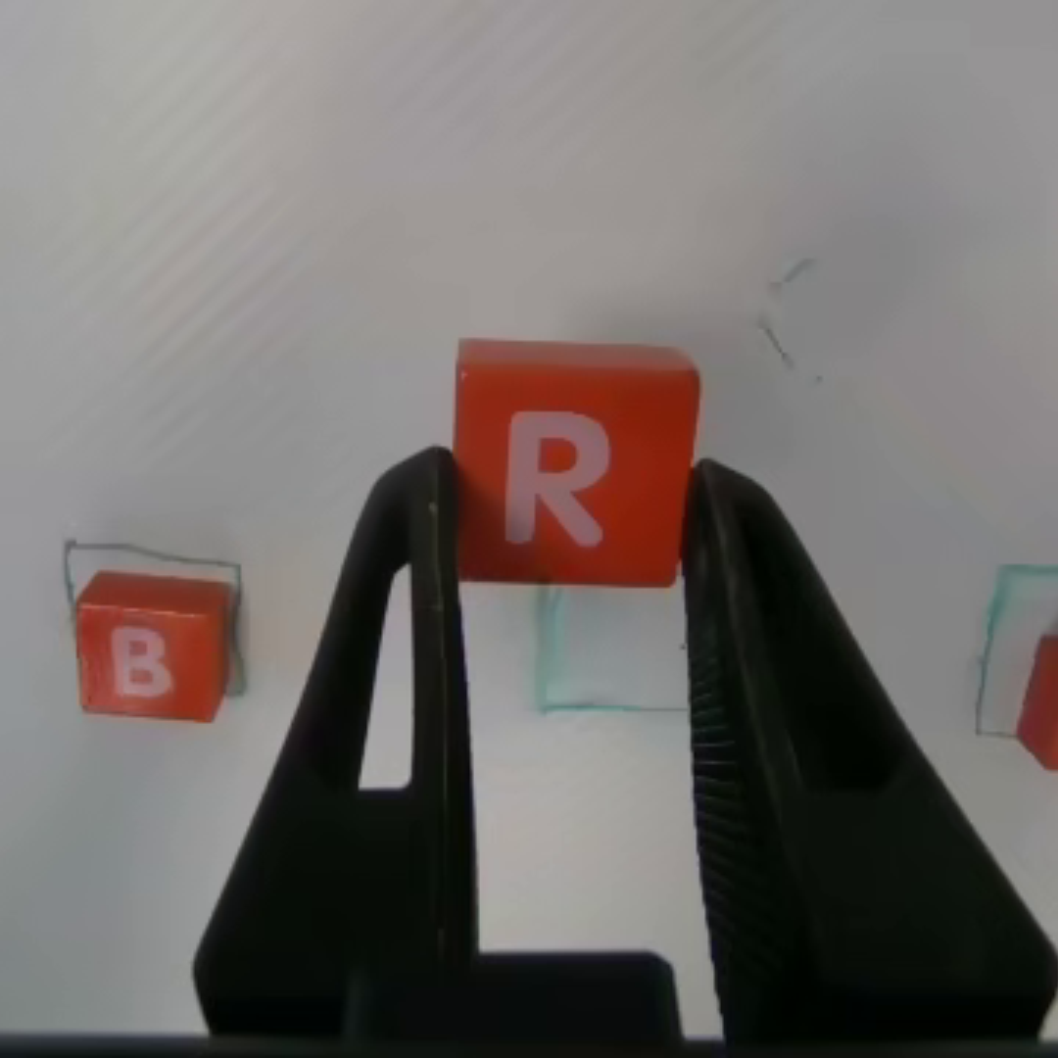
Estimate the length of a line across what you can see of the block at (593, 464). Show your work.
Physical size ≈ 2.8 cm
Edge pixels: (456, 459), (688, 468)
Apparent size = √((688 - 456)² + (468 - 459)²) = 232 px
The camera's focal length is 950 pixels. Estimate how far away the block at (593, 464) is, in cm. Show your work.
Depth = focal length · physical size / apparent size = 950 · 2.8 / 232 = 11.5 cm
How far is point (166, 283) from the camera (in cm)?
19.1
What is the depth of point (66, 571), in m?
0.22
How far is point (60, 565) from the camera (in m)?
0.22
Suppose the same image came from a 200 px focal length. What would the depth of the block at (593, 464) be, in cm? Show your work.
Depth = focal length · physical size / apparent size = 200 · 2.8 / 232 = 2.4 cm
